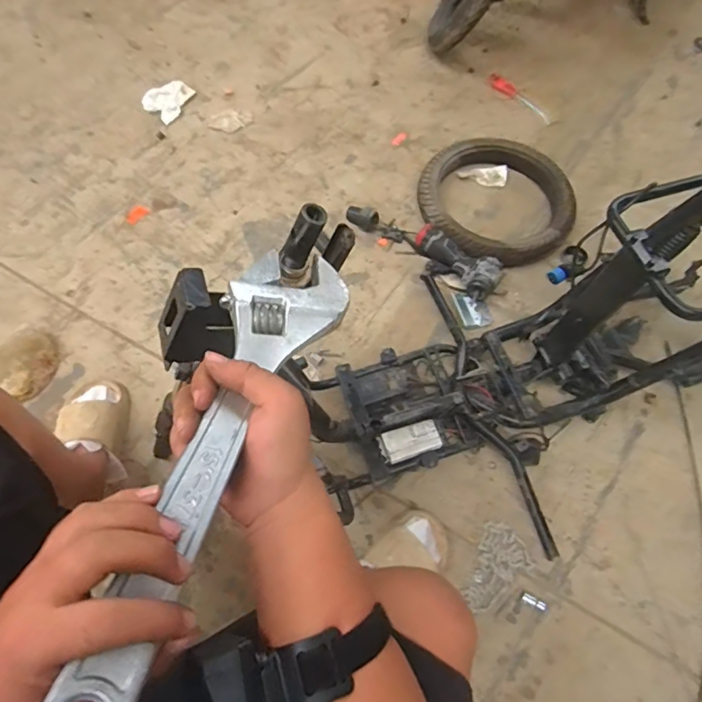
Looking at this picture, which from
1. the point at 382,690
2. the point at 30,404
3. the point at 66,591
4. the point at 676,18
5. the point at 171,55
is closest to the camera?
the point at 66,591

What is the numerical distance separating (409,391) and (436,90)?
923 millimetres

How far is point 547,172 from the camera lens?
124.6 centimetres

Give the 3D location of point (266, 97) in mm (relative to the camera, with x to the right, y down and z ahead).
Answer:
(-227, -682, 1391)

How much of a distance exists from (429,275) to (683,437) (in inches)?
23.32

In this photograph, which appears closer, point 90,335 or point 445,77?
point 90,335

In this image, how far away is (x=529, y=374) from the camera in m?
0.998

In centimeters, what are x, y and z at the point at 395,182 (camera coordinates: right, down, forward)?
(11.1, -41.6, 127.3)

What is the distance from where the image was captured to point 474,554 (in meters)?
0.903

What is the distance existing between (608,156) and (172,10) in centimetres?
133.9

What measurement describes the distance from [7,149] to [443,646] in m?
1.471

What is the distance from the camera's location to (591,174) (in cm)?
131.8

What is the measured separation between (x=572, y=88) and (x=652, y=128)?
0.802 feet

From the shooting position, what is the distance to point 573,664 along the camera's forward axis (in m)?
0.830

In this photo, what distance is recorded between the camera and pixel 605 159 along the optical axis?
133.6cm

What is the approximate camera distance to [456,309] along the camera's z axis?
3.612 feet

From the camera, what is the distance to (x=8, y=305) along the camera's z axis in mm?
1083

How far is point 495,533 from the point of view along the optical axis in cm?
92.1

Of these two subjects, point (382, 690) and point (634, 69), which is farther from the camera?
point (634, 69)

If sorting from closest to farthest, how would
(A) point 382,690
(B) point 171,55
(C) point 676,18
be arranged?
(A) point 382,690 → (B) point 171,55 → (C) point 676,18

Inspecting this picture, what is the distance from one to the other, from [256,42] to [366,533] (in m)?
1.367

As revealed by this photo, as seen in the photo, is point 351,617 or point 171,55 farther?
point 171,55

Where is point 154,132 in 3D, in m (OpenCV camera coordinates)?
(-0.500, -0.555, 1.315)
